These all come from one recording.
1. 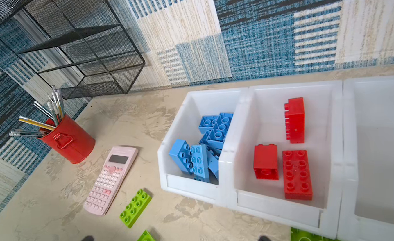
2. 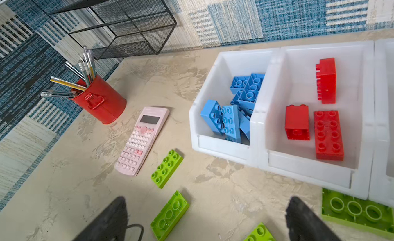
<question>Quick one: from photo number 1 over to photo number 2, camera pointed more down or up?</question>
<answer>Down</answer>
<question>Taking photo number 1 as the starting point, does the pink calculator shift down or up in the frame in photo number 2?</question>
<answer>Up</answer>
